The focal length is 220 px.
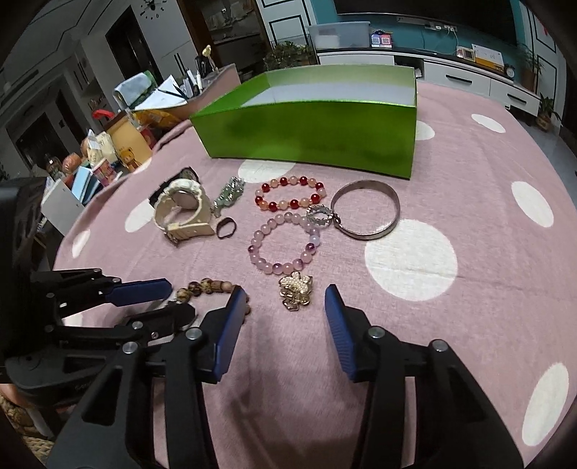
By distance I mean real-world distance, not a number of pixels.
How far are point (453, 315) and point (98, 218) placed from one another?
524mm

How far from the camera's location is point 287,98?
0.38 metres

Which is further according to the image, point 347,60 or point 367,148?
point 347,60

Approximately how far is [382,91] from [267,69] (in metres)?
1.85

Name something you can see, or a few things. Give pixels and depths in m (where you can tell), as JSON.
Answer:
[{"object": "red bead bracelet", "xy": [290, 198]}, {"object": "silver bangle", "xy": [366, 209]}, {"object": "small jewelled ring", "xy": [319, 215]}, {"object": "gold flower brooch", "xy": [296, 290], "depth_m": 0.135}, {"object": "pink cloth", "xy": [469, 162], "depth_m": 0.179}, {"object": "lilac bead bracelet", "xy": [285, 244]}]

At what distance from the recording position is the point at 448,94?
1.005 ft

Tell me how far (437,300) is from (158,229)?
28.2 cm

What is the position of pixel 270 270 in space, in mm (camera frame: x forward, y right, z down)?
(161, -11, 26)

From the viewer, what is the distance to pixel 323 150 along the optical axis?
20.9cm

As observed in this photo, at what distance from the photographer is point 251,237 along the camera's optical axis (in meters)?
0.19

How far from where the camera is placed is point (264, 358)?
0.12 m

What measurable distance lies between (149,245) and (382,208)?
0.25 meters

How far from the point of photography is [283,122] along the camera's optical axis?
0.20 m

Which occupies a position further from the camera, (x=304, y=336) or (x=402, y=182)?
(x=402, y=182)

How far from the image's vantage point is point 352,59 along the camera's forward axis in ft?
4.12

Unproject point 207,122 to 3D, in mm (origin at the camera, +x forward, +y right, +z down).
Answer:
(248, -100, -144)

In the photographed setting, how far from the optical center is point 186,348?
0.07m

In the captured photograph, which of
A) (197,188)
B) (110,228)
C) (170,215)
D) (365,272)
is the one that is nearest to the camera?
(365,272)
